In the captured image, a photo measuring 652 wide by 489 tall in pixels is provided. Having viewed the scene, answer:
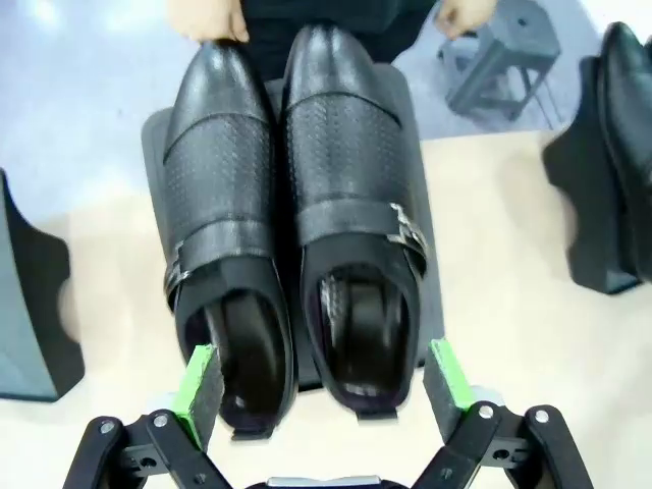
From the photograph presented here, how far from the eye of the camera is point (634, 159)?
0.818 feet

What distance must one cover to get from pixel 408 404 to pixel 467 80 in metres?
1.114

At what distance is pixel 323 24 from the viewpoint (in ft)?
0.743

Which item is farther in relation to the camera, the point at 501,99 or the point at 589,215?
the point at 501,99

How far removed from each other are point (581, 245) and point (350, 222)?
309 mm

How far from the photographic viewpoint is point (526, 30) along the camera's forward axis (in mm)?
854

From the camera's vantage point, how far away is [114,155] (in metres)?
1.149

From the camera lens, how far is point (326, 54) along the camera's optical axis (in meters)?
0.218

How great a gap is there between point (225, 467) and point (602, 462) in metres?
0.491

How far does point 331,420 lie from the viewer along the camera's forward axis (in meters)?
0.349

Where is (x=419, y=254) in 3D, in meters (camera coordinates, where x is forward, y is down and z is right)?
(0.205, 0.002, 0.053)

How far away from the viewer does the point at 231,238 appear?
19.3cm

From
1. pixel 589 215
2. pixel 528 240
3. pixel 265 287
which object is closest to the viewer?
pixel 265 287

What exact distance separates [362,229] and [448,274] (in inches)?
8.15

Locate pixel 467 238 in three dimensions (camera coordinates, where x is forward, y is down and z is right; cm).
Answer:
(36.8, -1.2, 14.8)

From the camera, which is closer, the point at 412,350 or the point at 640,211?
the point at 412,350

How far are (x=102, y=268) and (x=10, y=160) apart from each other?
1.405 meters

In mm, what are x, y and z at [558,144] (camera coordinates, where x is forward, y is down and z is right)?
(342, -118, 259)

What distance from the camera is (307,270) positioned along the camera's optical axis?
0.191 meters

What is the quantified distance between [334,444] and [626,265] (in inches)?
14.13

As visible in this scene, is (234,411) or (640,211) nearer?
(234,411)

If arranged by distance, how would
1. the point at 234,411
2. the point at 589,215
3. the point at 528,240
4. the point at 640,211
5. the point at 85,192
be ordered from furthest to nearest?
the point at 85,192 → the point at 528,240 → the point at 589,215 → the point at 640,211 → the point at 234,411

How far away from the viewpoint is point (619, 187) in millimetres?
277
